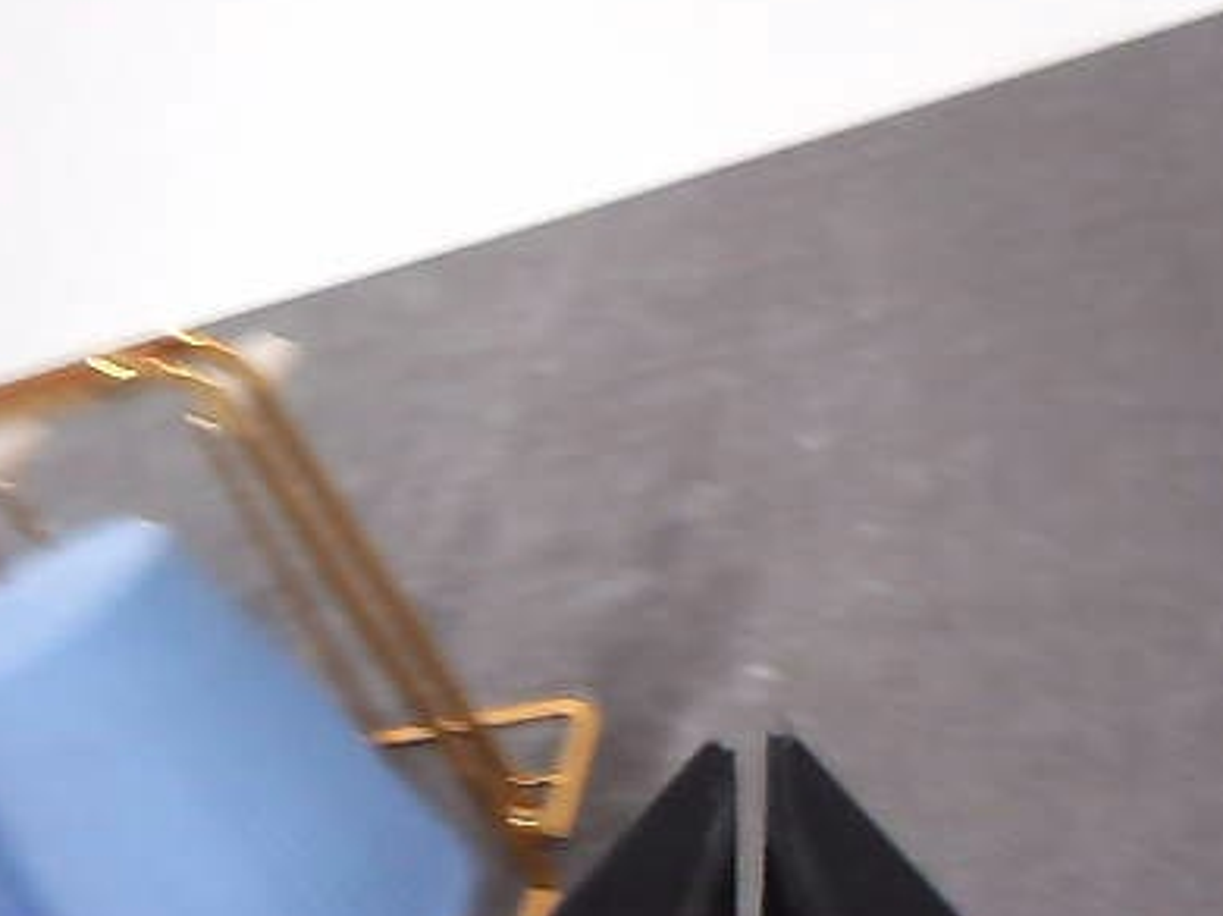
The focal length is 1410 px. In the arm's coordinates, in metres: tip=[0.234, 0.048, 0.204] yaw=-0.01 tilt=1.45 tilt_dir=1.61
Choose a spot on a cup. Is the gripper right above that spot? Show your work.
Cup: pixel (261, 895)
Where the gripper would land: below the image
Gap right in the image ≈ -0.146 m
Gap up in the image ≈ 0.118 m
Image right, in the arm's axes = (cos(yaw), sin(yaw)) = (cos(-0.01), sin(-0.01)) = (1.000, -0.010)
Image up, in the arm's axes = (-sin(yaw), cos(yaw)) = (0.010, 1.000)
Move = gap right * image right + gap up * image up = -0.146 * (1.000, -0.010) + 0.118 * (0.010, 1.000) = (-0.145, 0.119) m
Goal = tip + move = (0.234, 0.048) + (-0.145, 0.119) = (0.089, 0.167) m
Length of the move = sqrt((-0.145)^2 + 0.119^2) = 0.188 m
Lined up (within 0.02 m)? 0.188 >= 0.02, so no
